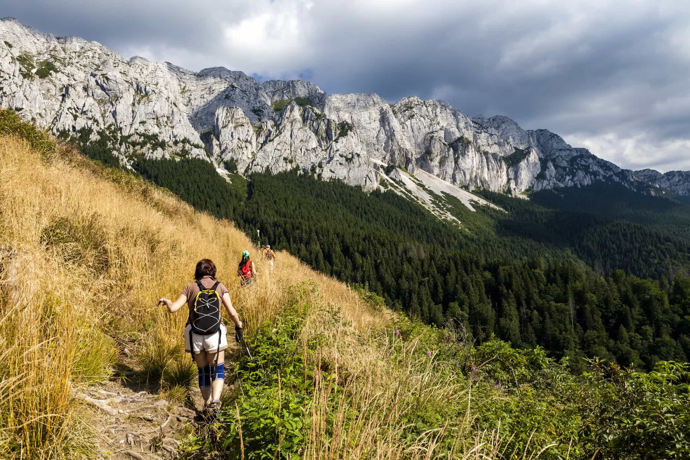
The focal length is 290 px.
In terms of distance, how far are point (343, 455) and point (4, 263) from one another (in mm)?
3333

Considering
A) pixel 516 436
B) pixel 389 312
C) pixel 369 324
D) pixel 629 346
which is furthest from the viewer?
pixel 629 346

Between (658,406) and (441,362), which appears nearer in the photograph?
(658,406)

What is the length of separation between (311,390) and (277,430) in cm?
80

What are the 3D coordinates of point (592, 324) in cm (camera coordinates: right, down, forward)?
(5300, 2018, 6275)

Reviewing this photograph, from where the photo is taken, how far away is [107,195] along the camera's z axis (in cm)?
691

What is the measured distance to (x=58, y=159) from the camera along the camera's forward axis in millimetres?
8797

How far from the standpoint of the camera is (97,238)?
5062 mm

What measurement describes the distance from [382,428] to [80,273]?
13.2 ft

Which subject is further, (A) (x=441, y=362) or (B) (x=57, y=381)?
(A) (x=441, y=362)

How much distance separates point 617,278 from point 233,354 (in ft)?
321

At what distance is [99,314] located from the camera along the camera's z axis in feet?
11.2

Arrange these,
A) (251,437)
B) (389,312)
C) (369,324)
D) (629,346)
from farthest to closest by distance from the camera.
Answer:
(629,346)
(389,312)
(369,324)
(251,437)

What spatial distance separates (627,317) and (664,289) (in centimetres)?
1485

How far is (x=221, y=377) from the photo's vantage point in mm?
3348

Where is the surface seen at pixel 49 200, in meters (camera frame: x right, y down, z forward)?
(-5.10, -0.50, 5.05)

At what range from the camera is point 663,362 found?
2906 millimetres

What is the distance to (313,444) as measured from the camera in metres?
1.64

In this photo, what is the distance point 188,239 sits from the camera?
7.70 meters

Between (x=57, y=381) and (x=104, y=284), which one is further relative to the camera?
(x=104, y=284)

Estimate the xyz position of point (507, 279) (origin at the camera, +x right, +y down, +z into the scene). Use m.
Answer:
(42.94, 12.99, 77.50)

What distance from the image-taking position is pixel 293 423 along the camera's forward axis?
6.94ft

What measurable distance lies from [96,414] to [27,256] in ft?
5.02
